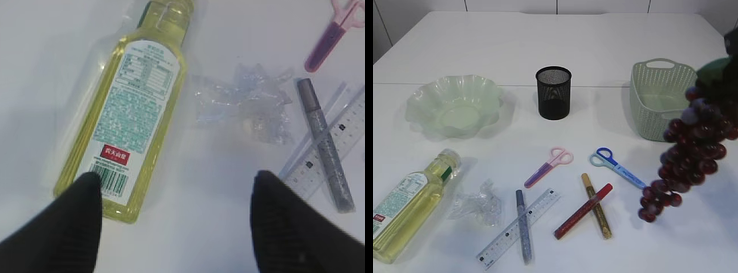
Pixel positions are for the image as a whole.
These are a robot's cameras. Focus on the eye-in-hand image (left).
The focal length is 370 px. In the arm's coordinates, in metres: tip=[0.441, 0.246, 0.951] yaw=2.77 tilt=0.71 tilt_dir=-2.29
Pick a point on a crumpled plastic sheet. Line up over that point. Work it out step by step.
Crumpled plastic sheet: pixel (245, 93)
Where the gripper would land: (117, 209)
Error right in the picture: about 0.126 m
Error up in the picture: about 0.109 m
Picture right, in the arm's axes = (cos(yaw), sin(yaw)) = (cos(2.77), sin(2.77)) = (-0.932, 0.363)
Picture up, in the arm's axes = (-sin(yaw), cos(yaw)) = (-0.363, -0.932)
Move = error right * picture right + error up * picture up = 0.126 * (-0.932, 0.363) + 0.109 * (-0.363, -0.932) = (-0.157, -0.056) m
Goal = tip + move = (0.441, 0.246) + (-0.157, -0.056) = (0.284, 0.190) m
Distance to move = sqrt((-0.157)^2 + (-0.056)^2) = 0.167 m
Lined up before moving (within 0.02 m)? 0.167 >= 0.02, so no
